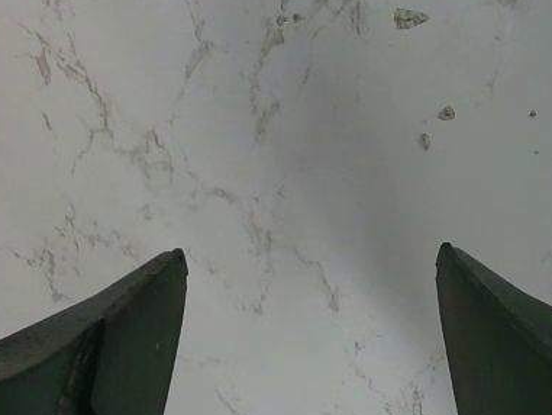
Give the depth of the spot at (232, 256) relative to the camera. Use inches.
That's 8.9 in.
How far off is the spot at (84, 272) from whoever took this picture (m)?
It's roughly 0.251 m from the lens.
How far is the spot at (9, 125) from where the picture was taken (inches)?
Maybe 9.5 in.
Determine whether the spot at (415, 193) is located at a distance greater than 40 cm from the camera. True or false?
False.
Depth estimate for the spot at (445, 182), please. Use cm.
The depth is 19.3 cm.
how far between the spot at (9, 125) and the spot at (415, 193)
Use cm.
About 16.8 cm apart.
